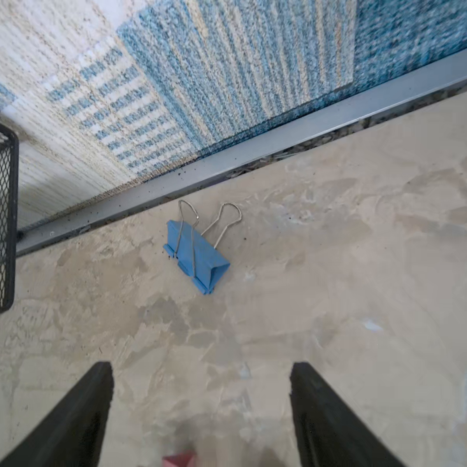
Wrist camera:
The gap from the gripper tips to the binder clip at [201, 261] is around 8.3cm.
